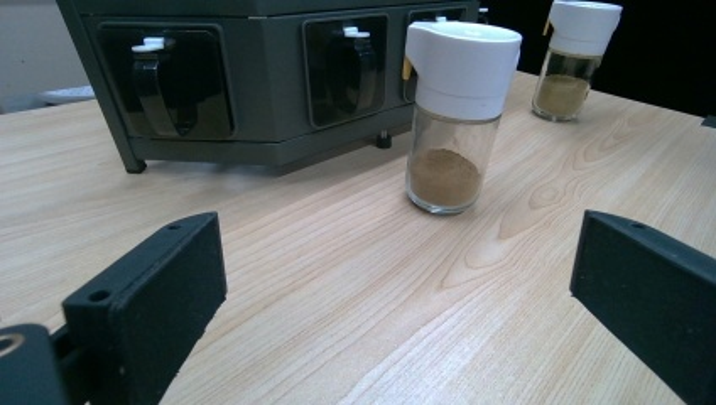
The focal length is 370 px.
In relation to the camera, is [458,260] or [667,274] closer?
[667,274]

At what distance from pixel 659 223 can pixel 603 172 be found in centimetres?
8.3

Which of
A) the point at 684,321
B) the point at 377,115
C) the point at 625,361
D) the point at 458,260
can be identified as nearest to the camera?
the point at 684,321

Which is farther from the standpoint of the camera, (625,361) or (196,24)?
(196,24)

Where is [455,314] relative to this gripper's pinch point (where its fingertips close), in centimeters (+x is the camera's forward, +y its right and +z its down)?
(10.2, 4.7, 5.8)

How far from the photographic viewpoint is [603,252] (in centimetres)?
8.6

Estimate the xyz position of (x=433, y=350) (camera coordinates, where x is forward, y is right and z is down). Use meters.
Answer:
(0.196, 0.040, 0.079)

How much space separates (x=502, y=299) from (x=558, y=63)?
0.344 m

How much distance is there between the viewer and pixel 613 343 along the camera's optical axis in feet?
0.661

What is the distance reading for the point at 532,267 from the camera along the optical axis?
251 millimetres

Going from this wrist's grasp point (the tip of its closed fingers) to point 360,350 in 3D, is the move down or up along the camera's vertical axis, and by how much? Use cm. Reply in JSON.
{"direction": "down", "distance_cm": 7.1}

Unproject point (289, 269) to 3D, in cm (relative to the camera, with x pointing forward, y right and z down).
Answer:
(24.9, -4.6, 4.4)

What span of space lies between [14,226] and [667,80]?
90.6cm

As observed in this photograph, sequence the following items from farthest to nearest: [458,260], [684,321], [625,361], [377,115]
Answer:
[377,115]
[458,260]
[625,361]
[684,321]

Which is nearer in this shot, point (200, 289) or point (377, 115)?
point (200, 289)

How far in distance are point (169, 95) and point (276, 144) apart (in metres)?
0.085

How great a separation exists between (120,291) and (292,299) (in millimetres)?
174

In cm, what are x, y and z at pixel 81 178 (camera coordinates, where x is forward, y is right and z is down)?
(33.4, -25.4, -2.3)

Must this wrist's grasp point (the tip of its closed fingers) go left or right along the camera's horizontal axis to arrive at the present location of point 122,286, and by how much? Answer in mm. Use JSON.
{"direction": "left", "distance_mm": 49}

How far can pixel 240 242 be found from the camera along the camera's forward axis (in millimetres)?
270

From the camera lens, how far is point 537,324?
0.692ft

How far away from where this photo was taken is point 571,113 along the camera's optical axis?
46.3 centimetres

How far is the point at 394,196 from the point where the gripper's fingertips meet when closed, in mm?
208

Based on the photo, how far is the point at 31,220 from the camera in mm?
278

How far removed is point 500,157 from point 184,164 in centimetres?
32.2

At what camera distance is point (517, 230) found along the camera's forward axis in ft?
0.934

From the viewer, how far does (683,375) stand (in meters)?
0.069
